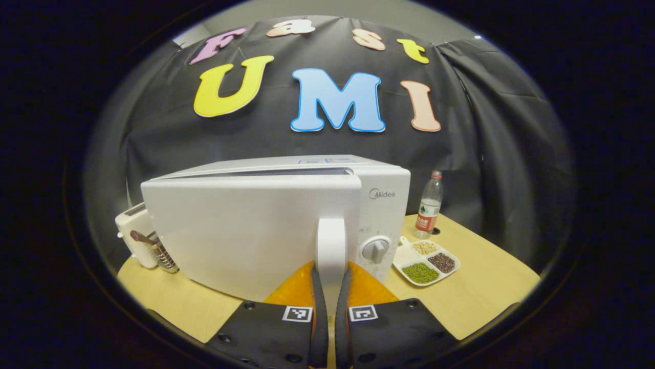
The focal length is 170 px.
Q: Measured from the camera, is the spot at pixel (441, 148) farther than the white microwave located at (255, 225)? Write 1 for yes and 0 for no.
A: 1
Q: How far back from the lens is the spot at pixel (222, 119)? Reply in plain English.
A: The camera is 18.4 inches from the spot at pixel (222, 119).
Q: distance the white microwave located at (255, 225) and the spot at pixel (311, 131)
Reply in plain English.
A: About 18.6 inches, straight-line.
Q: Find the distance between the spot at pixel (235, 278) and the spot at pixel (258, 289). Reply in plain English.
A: Best guess: 1.4 inches.
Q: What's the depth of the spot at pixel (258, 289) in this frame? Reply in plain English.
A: Looks like 6.8 inches.
